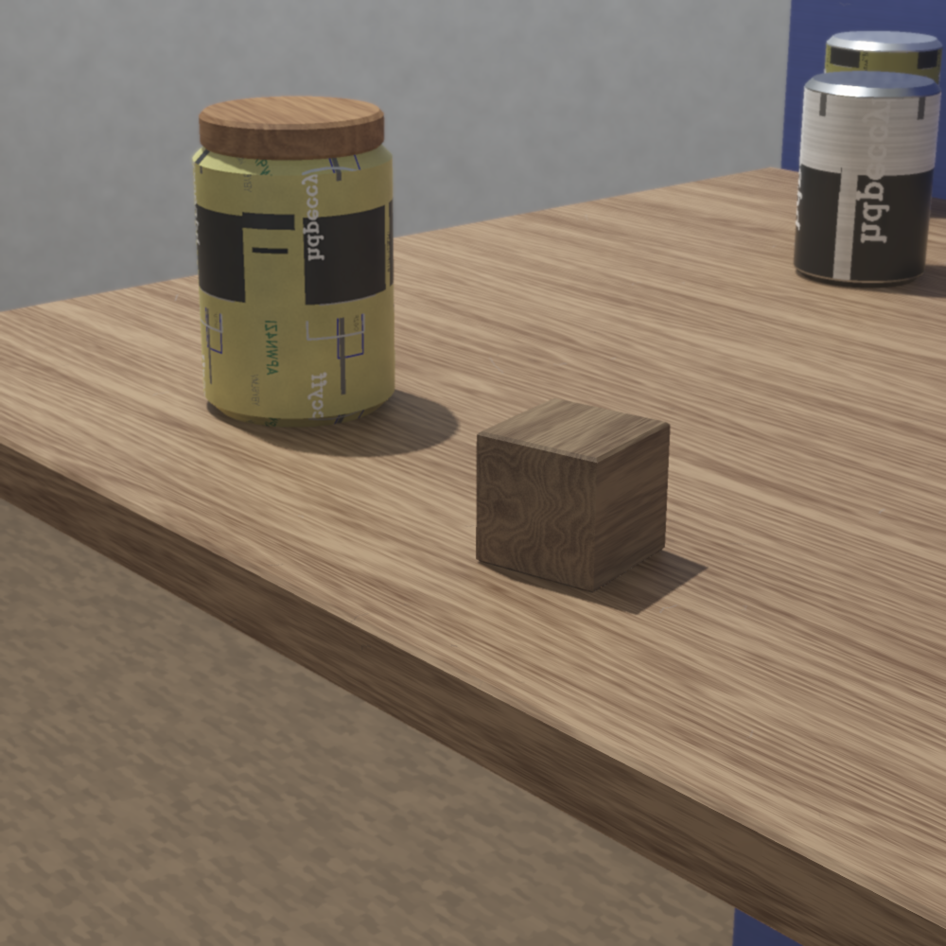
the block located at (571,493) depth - 0.624 m.
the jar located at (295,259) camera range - 0.765 m.
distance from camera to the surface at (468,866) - 2.127 m.
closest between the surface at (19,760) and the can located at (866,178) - The can located at (866,178).
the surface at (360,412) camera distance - 0.803 m.
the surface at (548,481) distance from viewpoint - 0.628 m.
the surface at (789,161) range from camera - 1.382 m.
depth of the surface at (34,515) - 0.773 m.
